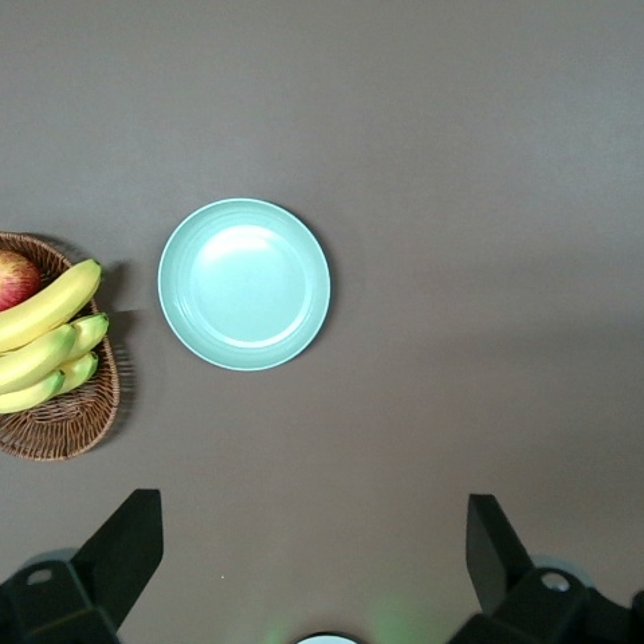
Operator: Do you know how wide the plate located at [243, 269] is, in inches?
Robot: 7.8
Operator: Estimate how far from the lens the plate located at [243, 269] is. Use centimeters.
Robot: 61.2
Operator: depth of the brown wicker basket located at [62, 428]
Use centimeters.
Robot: 64.9
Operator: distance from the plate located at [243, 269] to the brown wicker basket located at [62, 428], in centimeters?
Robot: 30.9
